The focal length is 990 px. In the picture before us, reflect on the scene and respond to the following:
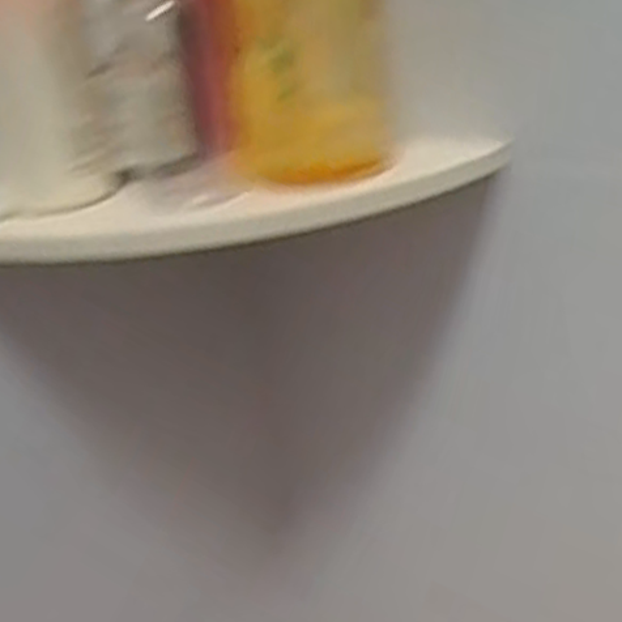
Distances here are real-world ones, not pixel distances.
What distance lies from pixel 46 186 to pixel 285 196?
13.8cm

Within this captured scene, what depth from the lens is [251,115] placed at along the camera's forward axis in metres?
0.560

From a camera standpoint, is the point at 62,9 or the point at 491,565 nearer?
the point at 62,9

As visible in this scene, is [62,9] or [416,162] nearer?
[62,9]

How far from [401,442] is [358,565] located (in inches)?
5.09

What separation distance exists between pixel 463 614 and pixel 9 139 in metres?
0.722

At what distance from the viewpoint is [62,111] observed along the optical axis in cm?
55.5

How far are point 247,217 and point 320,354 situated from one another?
382mm

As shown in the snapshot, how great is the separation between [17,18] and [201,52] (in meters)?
0.104

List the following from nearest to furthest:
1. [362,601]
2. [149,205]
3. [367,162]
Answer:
[149,205] < [367,162] < [362,601]

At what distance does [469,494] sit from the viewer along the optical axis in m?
1.024

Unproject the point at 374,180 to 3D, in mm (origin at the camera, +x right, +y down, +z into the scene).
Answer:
(37, -77, 580)

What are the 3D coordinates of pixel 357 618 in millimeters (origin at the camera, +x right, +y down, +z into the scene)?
(46, 308, 991)

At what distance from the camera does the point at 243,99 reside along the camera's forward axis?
56.3 cm

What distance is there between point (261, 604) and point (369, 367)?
0.794 ft

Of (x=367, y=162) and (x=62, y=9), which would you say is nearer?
(x=62, y=9)

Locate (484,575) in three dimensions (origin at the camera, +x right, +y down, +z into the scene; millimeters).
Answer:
(183, 280, 1045)

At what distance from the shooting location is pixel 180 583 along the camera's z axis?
859mm

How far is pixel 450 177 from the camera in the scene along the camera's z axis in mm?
579

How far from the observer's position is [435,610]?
103.0 centimetres

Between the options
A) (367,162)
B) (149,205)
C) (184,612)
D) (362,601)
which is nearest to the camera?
(149,205)

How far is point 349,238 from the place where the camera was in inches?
34.18

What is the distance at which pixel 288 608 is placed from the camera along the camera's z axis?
0.942 m
